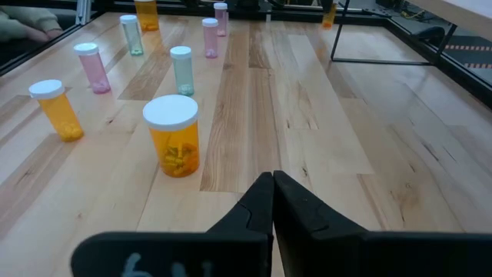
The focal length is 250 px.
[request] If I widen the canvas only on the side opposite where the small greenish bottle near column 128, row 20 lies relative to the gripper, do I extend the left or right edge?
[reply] right
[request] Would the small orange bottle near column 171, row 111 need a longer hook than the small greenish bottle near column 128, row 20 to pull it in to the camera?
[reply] no
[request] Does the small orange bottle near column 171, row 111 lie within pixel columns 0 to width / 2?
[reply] yes
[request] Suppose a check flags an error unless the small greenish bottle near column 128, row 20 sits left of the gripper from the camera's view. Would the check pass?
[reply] yes
